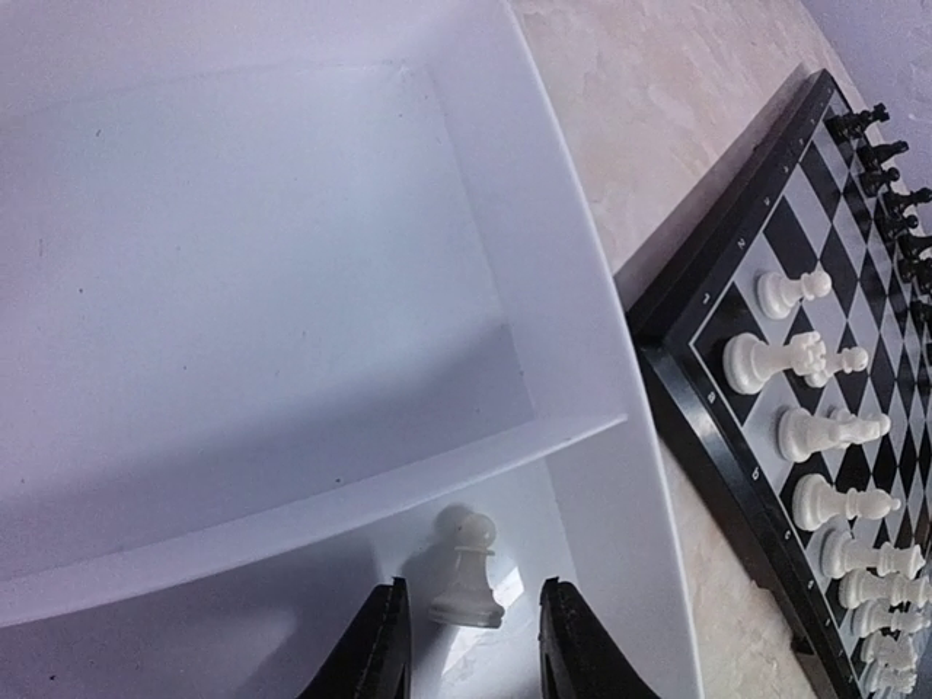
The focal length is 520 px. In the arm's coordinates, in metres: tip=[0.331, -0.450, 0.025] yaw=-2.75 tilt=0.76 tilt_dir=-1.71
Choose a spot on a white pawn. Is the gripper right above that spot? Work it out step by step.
White pawn: at (468, 603)
Where the gripper would land: (463, 598)
Offset right in the image ≈ 0.001 m
Offset up in the image ≈ -0.001 m
Image right, in the arm's axes = (cos(yaw), sin(yaw)) = (cos(-2.75), sin(-2.75)) = (-0.924, -0.382)
Image up, in the arm's axes = (-sin(yaw), cos(yaw)) = (0.382, -0.924)
Move = offset right × image right + offset up × image up = 0.001 × (-0.924, -0.382) + (-0.001) × (0.382, -0.924) = (-0.001, 0.001) m
New position = tip + move = (0.331, -0.450) + (-0.001, 0.001) = (0.330, -0.449) m
Distance to move = √((-0.001)² + 0.001²) = 0.001 m
Lined up (within 0.02 m)? 0.001 < 0.02, so yes
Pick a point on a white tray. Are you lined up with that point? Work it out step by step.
White tray: at (309, 302)
Where the gripper would land: (463, 598)
Offset right in the image ≈ -0.031 m
Offset up in the image ≈ 0.061 m
Image right, in the arm's axes = (cos(yaw), sin(yaw)) = (cos(-2.75), sin(-2.75)) = (-0.924, -0.382)
Image up, in the arm's axes = (-sin(yaw), cos(yaw)) = (0.382, -0.924)
Move = offset right × image right + offset up × image up = -0.031 × (-0.924, -0.382) + 0.061 × (0.382, -0.924) = (0.052, -0.045) m
New position = tip + move = (0.331, -0.450) + (0.052, -0.045) = (0.383, -0.495) m
Distance to move = √(0.052² + (-0.045)²) = 0.069 m
Lined up (within 0.02 m)? 0.069 ≥ 0.02, so no
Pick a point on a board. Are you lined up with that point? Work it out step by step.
Board: at (797, 214)
Where the gripper would land: (463, 598)
Offset right in the image ≈ 0.144 m
Offset up in the image ≈ 0.114 m
Image right, in the arm's axes = (cos(yaw), sin(yaw)) = (cos(-2.75), sin(-2.75)) = (-0.924, -0.382)
Image up, in the arm's axes = (-sin(yaw), cos(yaw)) = (0.382, -0.924)
Move = offset right × image right + offset up × image up = 0.144 × (-0.924, -0.382) + 0.114 × (0.382, -0.924) = (-0.090, -0.160) m
New position = tip + move = (0.331, -0.450) + (-0.090, -0.160) = (0.241, -0.610) m
Distance to move = √((-0.090)² + (-0.160)²) = 0.184 m
Lined up (within 0.02 m)? 0.184 ≥ 0.02, so no
